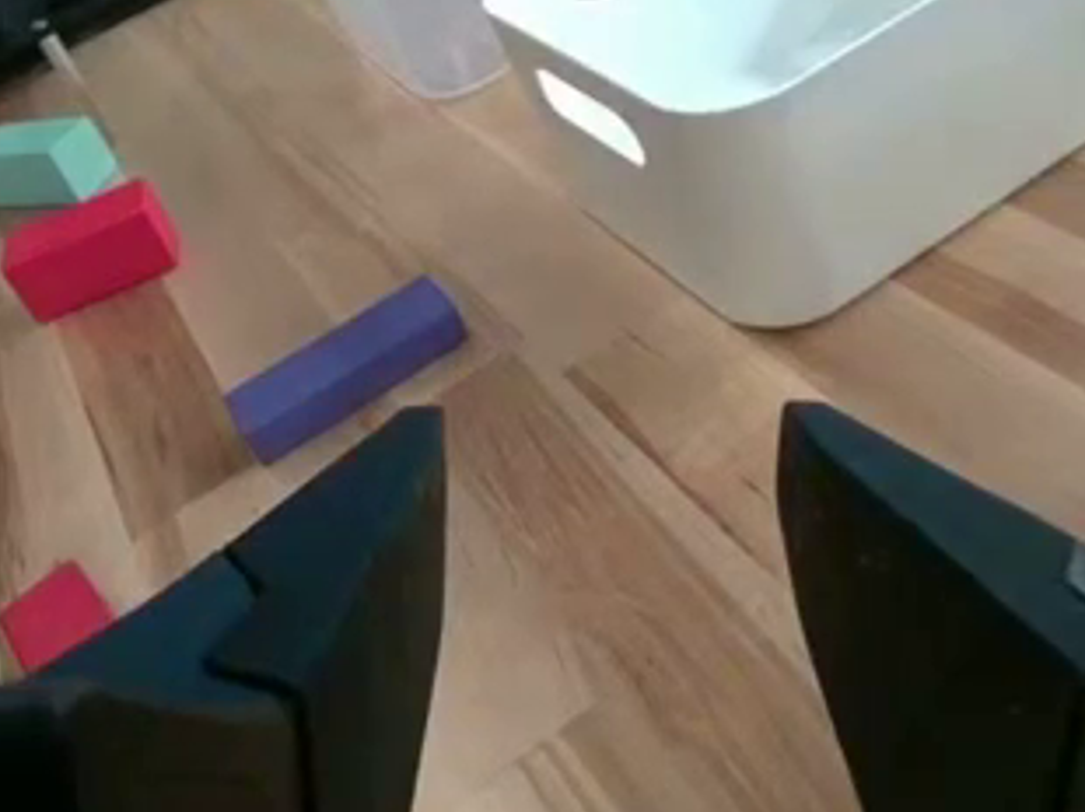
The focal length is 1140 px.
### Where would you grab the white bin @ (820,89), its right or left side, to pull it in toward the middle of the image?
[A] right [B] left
B

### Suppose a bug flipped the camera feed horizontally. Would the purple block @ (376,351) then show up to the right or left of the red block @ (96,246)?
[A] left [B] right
A

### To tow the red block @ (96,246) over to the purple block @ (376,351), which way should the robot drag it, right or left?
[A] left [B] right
B

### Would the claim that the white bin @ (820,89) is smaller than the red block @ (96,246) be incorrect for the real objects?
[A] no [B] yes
B

